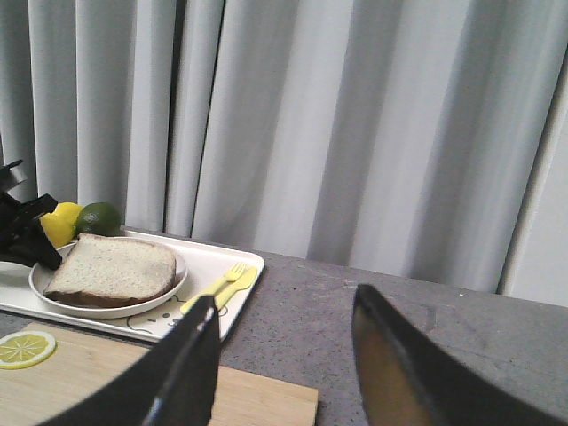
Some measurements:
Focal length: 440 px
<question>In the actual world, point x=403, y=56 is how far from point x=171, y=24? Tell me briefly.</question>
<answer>roughly 37.7 centimeters</answer>
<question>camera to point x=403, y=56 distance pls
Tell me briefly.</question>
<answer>Close to 69.6 centimeters.</answer>
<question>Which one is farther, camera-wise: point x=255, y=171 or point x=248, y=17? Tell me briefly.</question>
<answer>Point x=255, y=171 is further away.</answer>
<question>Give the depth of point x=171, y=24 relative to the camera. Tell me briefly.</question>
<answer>It's roughly 71.8 centimeters from the lens.</answer>
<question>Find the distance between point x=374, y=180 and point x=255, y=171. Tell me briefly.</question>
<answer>My estimate is 21.6 centimeters.</answer>
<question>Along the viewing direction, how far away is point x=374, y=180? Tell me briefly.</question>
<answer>Around 76.4 centimeters.</answer>
